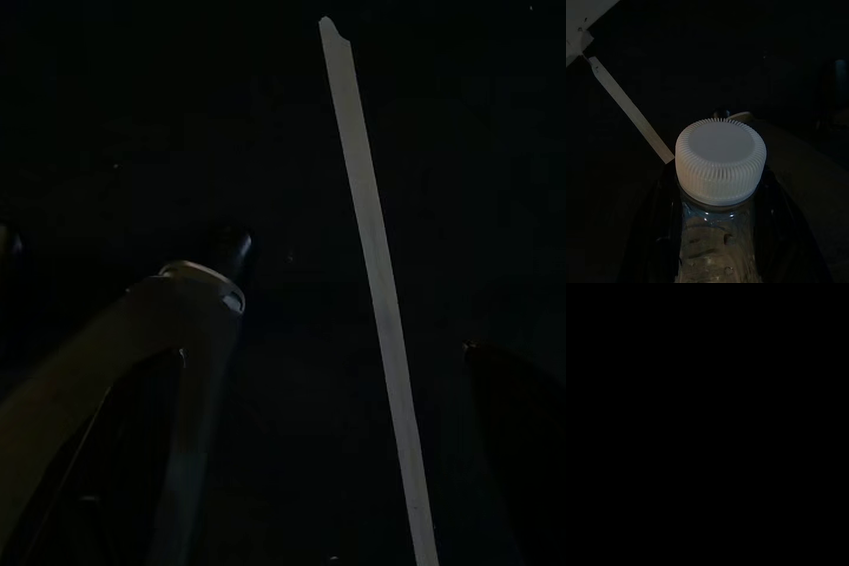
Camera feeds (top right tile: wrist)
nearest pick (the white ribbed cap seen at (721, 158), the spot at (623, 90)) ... The white ribbed cap seen at (721, 158).
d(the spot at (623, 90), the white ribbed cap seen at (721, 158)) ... 575 millimeters.
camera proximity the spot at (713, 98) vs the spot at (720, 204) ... The spot at (720, 204).
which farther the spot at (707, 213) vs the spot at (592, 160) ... The spot at (592, 160).
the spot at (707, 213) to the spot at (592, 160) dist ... 654 millimeters.
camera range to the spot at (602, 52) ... 565 millimeters.
